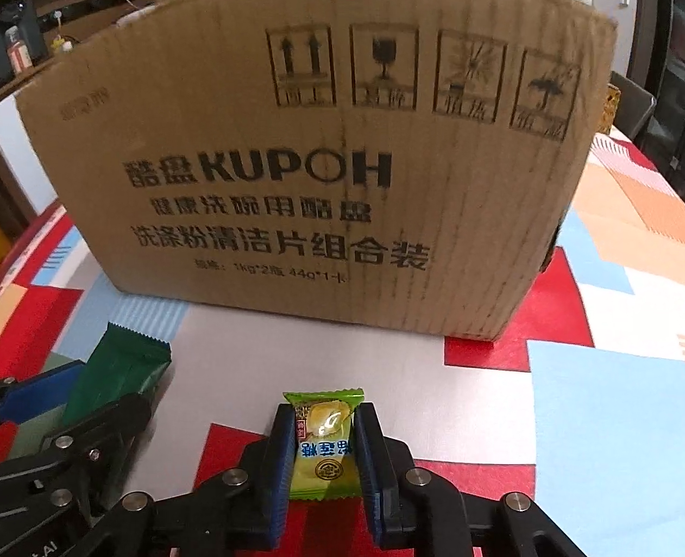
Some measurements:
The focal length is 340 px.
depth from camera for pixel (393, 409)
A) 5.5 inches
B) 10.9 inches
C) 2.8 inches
A)
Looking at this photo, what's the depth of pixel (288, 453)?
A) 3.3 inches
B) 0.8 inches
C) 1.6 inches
A)
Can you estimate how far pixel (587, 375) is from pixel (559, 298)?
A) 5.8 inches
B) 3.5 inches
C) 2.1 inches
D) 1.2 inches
C)
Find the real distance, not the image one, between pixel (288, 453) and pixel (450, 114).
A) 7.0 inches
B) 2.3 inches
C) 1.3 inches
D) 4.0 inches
D)
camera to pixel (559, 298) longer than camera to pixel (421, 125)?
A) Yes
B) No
A)
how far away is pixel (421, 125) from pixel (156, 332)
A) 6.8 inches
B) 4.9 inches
A)
